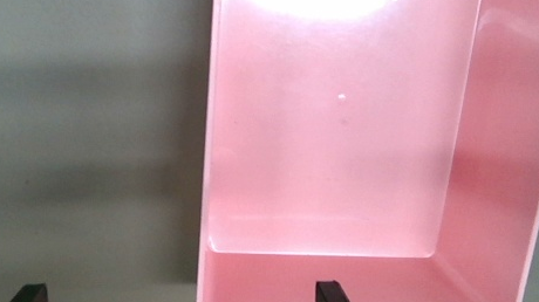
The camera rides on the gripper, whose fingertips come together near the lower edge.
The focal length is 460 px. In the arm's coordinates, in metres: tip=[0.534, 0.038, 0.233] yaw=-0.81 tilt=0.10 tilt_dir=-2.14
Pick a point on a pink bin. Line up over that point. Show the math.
Pink bin: pixel (398, 28)
Spot straight below the gripper: (190, 136)
Error right in the picture ≈ 0.177 m
Error up in the picture ≈ 0.091 m
Picture right, in the arm's axes = (cos(yaw), sin(yaw)) = (cos(-0.81), sin(-0.81)) = (0.689, -0.724)
Picture up, in the arm's axes = (-sin(yaw), cos(yaw)) = (0.724, 0.689)
Move = error right × picture right + error up × picture up = 0.177 × (0.689, -0.724) + 0.091 × (0.724, 0.689) = (0.188, -0.065) m
Goal = tip + move = (0.534, 0.038) + (0.188, -0.065) = (0.722, -0.027) m
Length of the move = √(0.188² + (-0.065)²) = 0.199 m
Lined up to begin with (within 0.02 m)? 0.199 ≥ 0.02, so no
